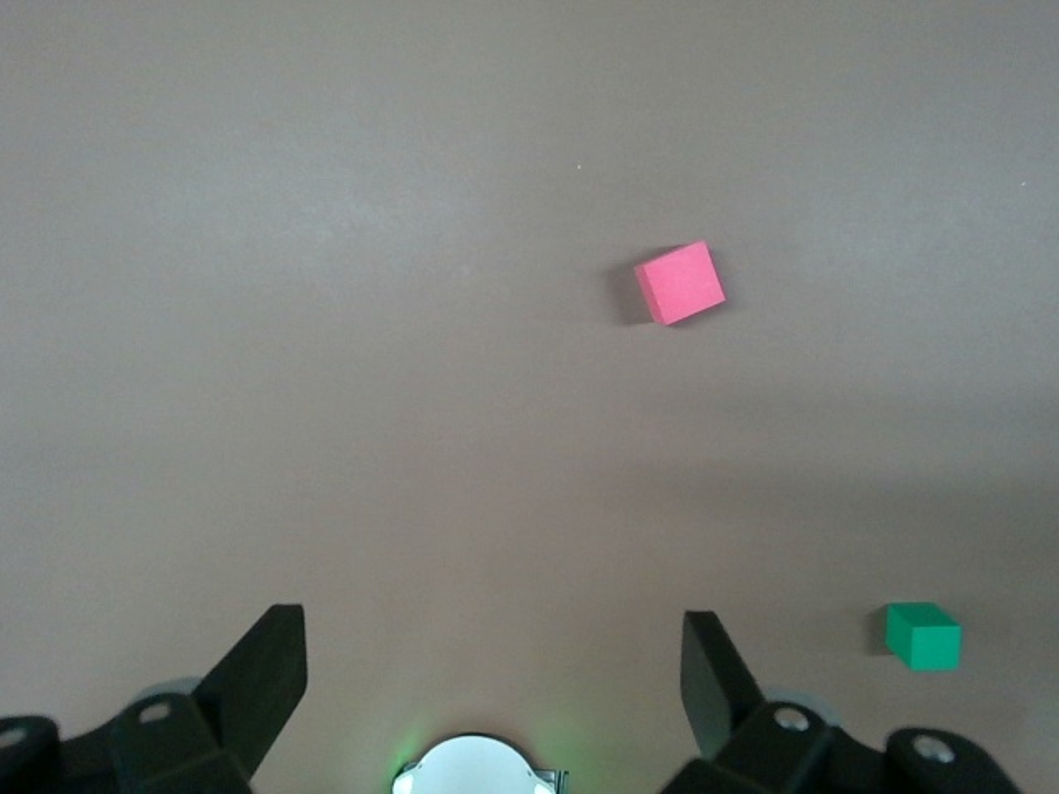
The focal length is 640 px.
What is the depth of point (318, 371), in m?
0.671
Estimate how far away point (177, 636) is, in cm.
73.1
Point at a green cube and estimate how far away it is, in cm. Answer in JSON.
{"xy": [920, 632], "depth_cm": 65.6}
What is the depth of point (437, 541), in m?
0.703
